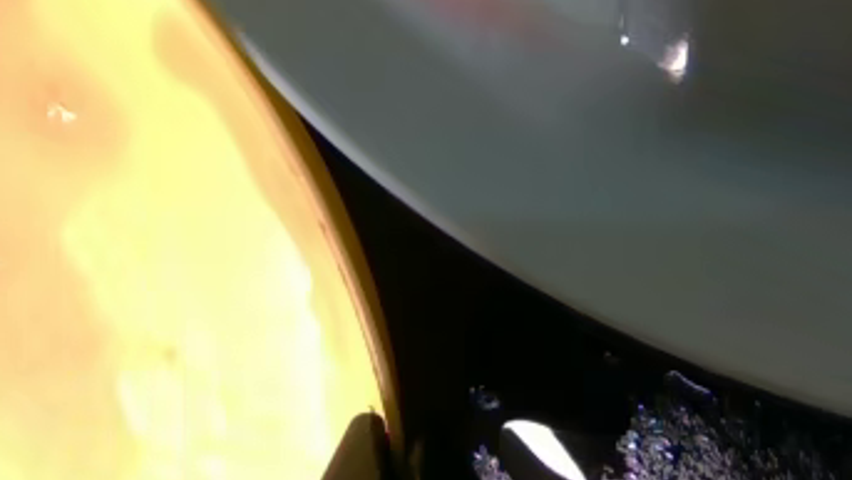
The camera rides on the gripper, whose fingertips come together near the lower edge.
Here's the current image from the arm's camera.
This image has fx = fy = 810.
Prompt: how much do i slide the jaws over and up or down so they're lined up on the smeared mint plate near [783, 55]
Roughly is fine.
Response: right 4 cm and up 5 cm

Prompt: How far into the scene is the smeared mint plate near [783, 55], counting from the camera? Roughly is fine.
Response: 8 cm

